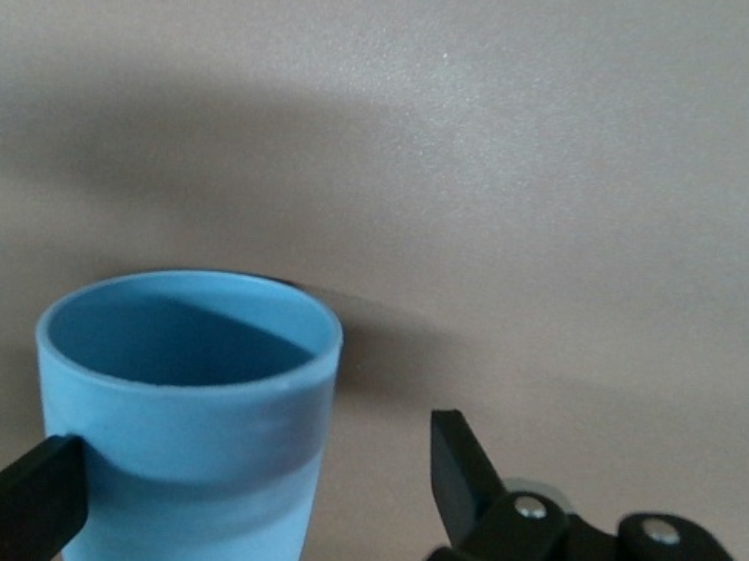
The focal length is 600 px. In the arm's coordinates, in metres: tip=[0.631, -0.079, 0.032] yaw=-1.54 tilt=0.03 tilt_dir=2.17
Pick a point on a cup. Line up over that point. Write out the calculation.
Cup: at (184, 421)
Going straight down, the gripper lands at: (257, 426)
Gap right in the image ≈ -0.015 m
Gap up in the image ≈ 0.016 m
Image right, in the arm's axes = (cos(yaw), sin(yaw)) = (cos(-1.54), sin(-1.54)) = (0.031, -1.000)
Image up, in the arm's axes = (-sin(yaw), cos(yaw)) = (1.000, 0.031)
Move = gap right * image right + gap up * image up = -0.015 * (0.031, -1.000) + 0.016 * (1.000, 0.031) = (0.016, 0.015) m
Target = tip + move = (0.631, -0.079) + (0.016, 0.015) = (0.647, -0.064) m
Length of the move = sqrt(0.016^2 + 0.015^2) = 0.022 m
Lined up before moving (within 0.02 m)? 0.022 >= 0.02, so no
